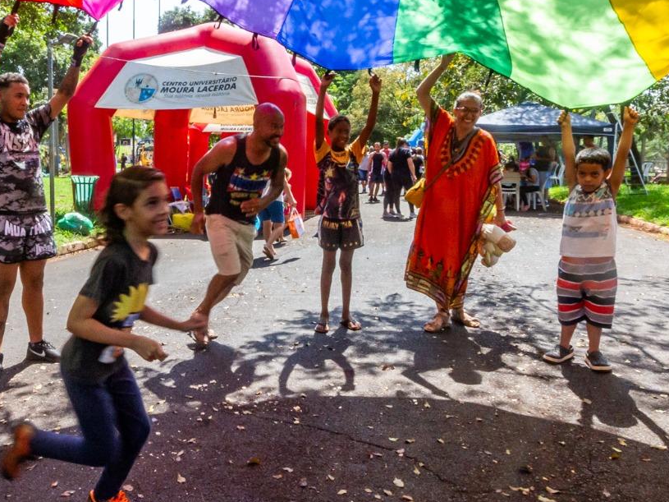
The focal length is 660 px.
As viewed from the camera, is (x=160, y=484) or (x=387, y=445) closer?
(x=160, y=484)

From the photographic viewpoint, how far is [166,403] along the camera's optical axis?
4.17 metres

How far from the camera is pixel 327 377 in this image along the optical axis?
4817 millimetres

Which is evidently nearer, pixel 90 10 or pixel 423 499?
pixel 423 499

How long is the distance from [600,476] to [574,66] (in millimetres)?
2371

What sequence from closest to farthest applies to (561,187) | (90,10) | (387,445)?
(387,445) < (90,10) < (561,187)

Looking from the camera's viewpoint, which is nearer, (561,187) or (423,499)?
(423,499)

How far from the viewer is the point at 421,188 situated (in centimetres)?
615

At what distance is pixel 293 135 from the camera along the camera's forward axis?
13.0 m

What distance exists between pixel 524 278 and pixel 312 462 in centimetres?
606

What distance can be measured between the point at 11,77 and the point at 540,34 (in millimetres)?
3493

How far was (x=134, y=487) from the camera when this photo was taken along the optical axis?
313cm

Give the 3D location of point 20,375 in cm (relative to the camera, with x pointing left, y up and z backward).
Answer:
(226, -90, -447)

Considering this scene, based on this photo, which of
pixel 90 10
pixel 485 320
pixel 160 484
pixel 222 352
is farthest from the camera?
pixel 485 320

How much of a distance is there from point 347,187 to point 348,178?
9 cm

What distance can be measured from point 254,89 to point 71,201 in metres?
9.41

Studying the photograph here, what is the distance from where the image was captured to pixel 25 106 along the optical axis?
168 inches

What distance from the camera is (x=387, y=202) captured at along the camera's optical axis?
17675mm

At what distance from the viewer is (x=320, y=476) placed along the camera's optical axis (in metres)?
3.34

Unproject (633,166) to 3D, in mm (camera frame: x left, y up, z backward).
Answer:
(-11754, 3492, -29044)

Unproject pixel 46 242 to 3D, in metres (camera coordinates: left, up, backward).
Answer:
(2.07, 0.06, -4.47)

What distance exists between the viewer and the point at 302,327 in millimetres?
6170

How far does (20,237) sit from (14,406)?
115cm
